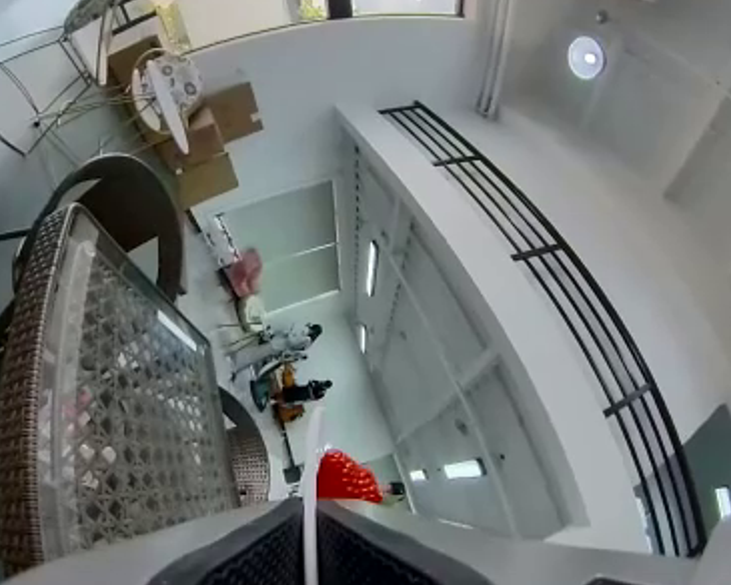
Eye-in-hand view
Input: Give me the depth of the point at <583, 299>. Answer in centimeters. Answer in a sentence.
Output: Seen from the camera, the point at <583, 299> lies at a depth of 236 cm.
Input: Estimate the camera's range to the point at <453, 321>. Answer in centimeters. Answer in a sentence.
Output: The distance from the camera to the point at <453, 321> is 309 cm.
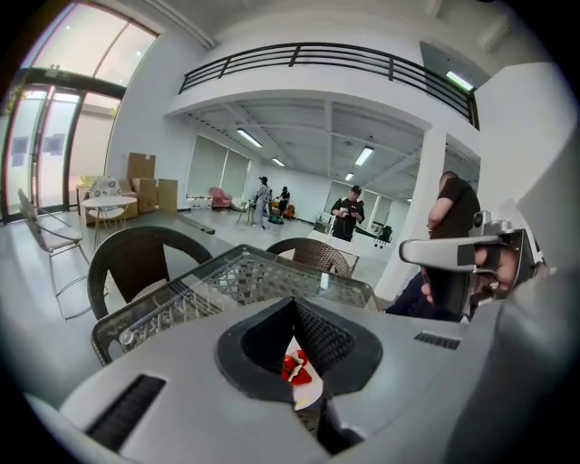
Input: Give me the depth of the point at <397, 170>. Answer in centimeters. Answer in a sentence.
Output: Seen from the camera, the point at <397, 170> lies at a depth of 275 cm.
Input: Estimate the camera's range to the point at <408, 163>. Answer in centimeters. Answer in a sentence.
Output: The distance from the camera to the point at <408, 163> is 222 cm.
